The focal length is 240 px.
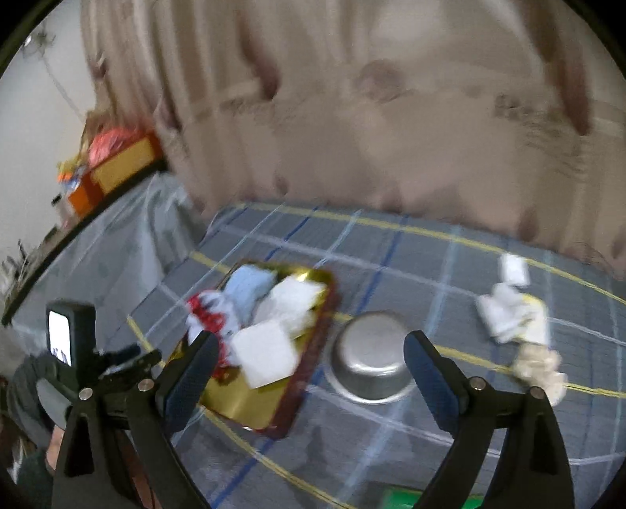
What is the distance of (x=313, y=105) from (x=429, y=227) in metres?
0.32

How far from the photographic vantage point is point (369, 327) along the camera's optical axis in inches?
10.61

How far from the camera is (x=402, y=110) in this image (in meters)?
0.34

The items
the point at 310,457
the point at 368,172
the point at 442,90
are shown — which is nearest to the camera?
the point at 310,457

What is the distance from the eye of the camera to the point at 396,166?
0.41m

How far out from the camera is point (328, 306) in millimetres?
317

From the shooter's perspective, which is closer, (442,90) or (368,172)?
(442,90)

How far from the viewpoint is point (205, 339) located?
9.9cm

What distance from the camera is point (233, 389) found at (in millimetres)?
274

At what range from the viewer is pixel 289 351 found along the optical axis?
261 millimetres

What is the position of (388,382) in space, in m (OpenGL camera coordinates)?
(0.082, -0.138, -0.229)

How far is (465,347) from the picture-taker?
254 millimetres

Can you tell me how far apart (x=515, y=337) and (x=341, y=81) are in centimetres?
47.0

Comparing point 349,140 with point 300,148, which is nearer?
point 349,140

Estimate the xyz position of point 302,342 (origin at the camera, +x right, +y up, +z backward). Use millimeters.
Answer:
(-14, -115, -304)

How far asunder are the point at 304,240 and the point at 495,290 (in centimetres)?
36.0

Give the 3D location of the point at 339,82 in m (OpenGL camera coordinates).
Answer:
(0.045, 0.296, -0.341)

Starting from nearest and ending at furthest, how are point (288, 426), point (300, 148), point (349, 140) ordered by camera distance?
1. point (288, 426)
2. point (349, 140)
3. point (300, 148)

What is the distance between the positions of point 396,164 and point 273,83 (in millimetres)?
288

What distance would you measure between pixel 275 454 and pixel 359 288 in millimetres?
264

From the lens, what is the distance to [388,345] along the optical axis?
0.810 feet

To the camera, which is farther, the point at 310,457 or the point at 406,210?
the point at 406,210

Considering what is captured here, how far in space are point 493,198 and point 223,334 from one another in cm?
49.4
